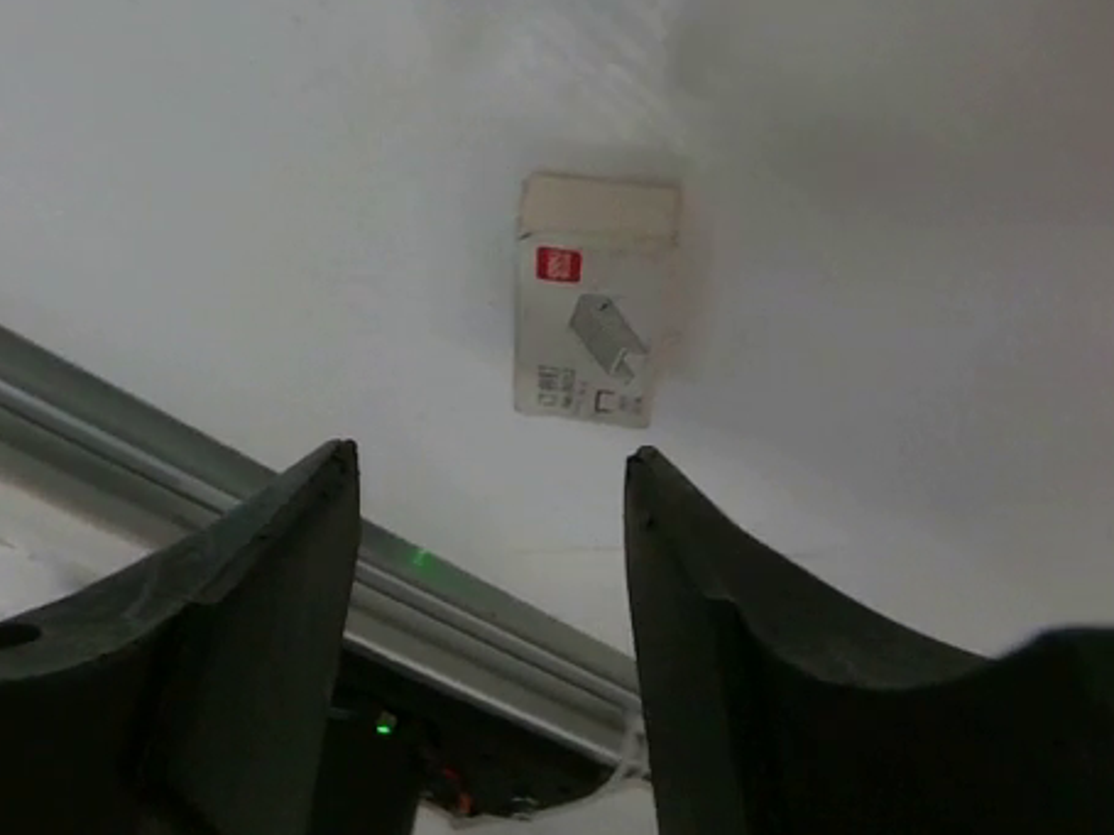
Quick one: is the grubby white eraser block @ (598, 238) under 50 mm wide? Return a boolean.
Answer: True
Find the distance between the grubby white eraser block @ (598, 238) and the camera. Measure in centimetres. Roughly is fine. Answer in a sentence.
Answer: Looking through the camera, the grubby white eraser block @ (598, 238) is about 17 cm away.
